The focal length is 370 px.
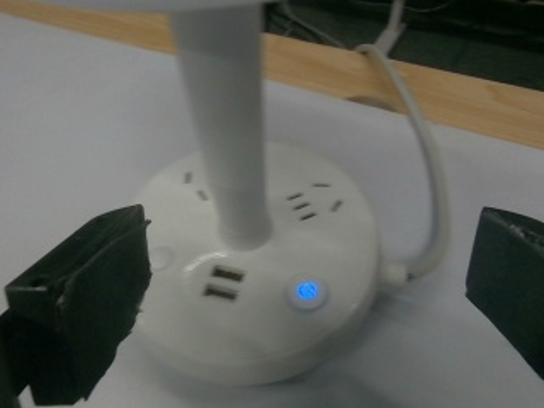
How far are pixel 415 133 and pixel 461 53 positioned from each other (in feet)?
5.016

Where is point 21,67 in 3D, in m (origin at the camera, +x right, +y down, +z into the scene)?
(-0.209, -0.114, 0.305)

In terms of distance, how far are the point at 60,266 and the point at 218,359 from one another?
0.282 feet

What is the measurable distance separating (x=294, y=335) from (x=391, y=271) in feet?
0.170

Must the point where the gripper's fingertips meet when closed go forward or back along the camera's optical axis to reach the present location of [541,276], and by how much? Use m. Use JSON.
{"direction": "back", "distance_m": 0.042}

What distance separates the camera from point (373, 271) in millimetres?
152

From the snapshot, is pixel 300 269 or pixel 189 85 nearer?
pixel 189 85

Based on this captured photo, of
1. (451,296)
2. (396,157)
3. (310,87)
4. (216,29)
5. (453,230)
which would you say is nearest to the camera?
(216,29)

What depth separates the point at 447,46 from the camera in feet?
5.024

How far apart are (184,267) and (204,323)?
0.086ft

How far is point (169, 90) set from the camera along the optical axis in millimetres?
280

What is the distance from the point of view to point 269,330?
0.449ft

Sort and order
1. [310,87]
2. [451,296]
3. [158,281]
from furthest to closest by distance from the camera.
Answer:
[310,87]
[451,296]
[158,281]

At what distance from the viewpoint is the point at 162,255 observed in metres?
0.158

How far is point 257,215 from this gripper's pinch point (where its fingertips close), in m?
0.036

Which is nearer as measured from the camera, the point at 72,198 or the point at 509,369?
the point at 509,369

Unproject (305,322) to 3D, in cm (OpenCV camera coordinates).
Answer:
(1.2, 4.4, 13.8)

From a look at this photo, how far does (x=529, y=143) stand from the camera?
0.884ft

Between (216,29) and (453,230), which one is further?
(453,230)

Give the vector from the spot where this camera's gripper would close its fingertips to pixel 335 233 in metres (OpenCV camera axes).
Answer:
(0.020, 0.007, 0.050)

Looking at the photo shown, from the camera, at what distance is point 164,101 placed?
272 mm

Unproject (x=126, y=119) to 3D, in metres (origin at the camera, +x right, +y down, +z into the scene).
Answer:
(-0.103, -0.059, 0.259)

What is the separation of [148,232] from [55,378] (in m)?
0.107

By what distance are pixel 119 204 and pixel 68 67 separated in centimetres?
16.6

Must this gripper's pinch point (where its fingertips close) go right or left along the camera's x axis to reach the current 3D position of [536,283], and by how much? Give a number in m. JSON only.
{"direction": "right", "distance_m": 0.043}

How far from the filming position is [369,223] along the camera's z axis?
166 mm

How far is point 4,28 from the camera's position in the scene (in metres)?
0.346
